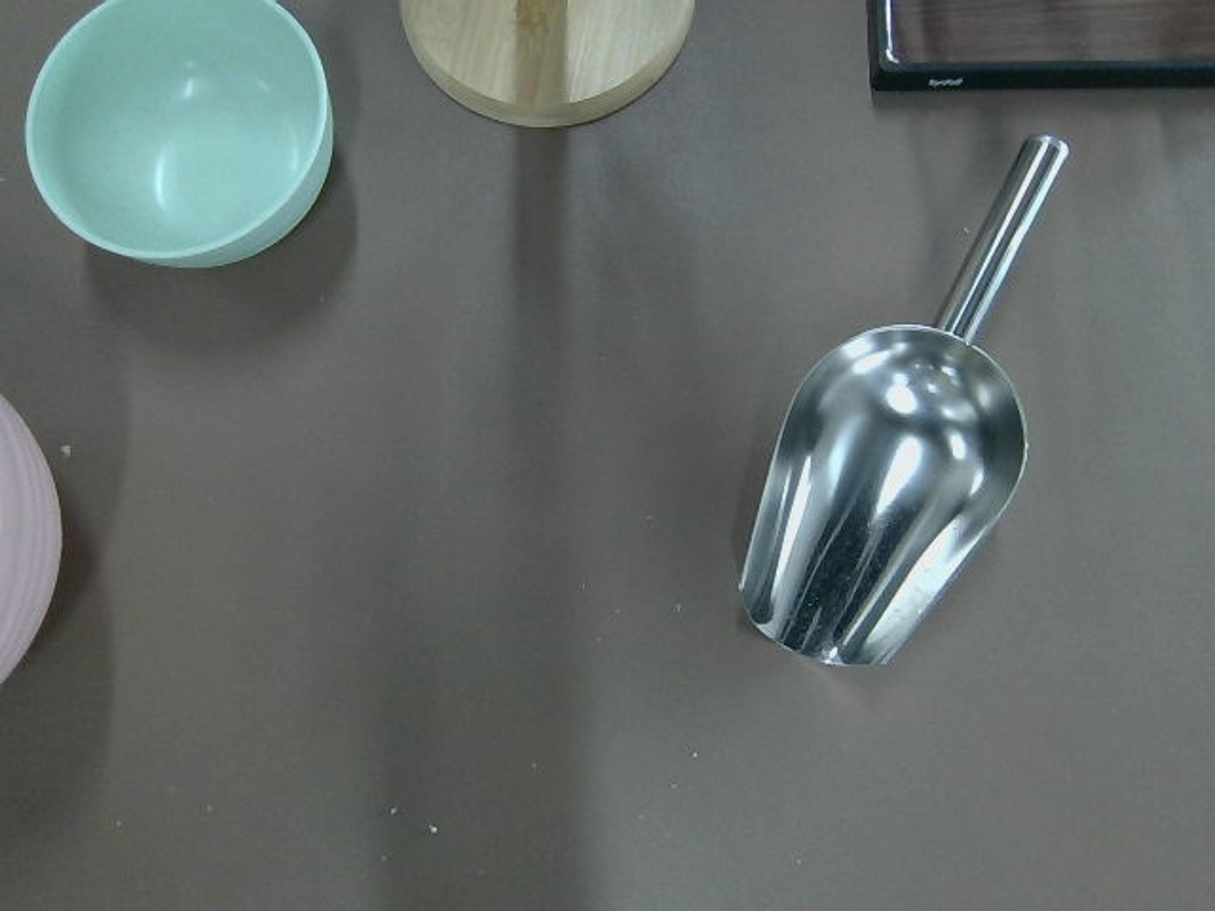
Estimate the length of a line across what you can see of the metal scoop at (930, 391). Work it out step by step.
True size ≈ 23.6 cm
Edges: (800, 651), (1057, 139)
Size in the image = √((1057 − 800)² + (651 − 139)²) = 573 px
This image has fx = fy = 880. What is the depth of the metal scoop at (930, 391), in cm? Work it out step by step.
Depth = focal length × true size ÷ size in the image = 880 × 23.6 ÷ 573 = 36.2 cm
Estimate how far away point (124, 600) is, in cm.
40.3
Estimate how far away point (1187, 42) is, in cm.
41.5
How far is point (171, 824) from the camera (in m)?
0.385
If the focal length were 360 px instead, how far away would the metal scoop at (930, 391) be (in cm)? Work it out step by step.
Depth = focal length × true size ÷ size in the image = 360 × 23.6 ÷ 573 = 14.8 cm
